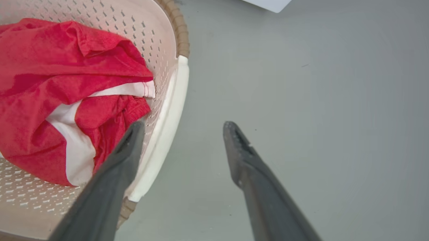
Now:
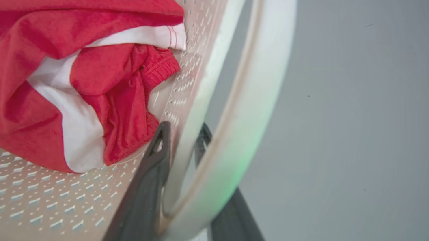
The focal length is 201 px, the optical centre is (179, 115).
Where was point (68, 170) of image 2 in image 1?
[67, 183]
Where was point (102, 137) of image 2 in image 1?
[93, 158]
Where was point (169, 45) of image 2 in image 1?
[143, 95]
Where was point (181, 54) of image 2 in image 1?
[152, 100]
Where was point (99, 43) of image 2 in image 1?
[96, 94]
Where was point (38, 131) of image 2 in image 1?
[48, 153]
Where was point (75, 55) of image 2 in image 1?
[79, 102]
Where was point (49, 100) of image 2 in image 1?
[60, 131]
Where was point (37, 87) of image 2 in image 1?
[52, 122]
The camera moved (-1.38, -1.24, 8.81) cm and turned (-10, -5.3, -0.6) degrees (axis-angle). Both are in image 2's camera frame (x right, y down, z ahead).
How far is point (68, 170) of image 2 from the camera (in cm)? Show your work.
Same point in image 1: (67, 183)
Lens distortion: small
Without the rotation = (67, 183) rotated by (10, 5.3, 0.6) degrees = (94, 143)
Disparity in y = 143 - 170 = -27 px
Pixels from centre = 143 - 115 = 28 px
Depth = (focal length × move down - pixels from centre × move ahead) / disparity = (201 × (-1.24) - 28 × 8.81) / (-27) = (-249.24 - 246.68) / (-27) = -495.92 / (-27) = 18.4 cm
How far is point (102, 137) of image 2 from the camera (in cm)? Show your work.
Same point in image 1: (93, 158)
Lens distortion: small
Without the rotation = (93, 158) rotated by (10, 5.3, 0.6) degrees = (116, 121)
Disparity in y = 121 - 137 = -16 px
Pixels from centre = 121 - 115 = 6 px
Depth = (focal length × move down - pixels from centre × move ahead) / disparity = (201 × (-1.24) - 6 × 8.81) / (-16) = (-249.24 - 52.86) / (-16) = -302.1 / (-16) = 18.9 cm
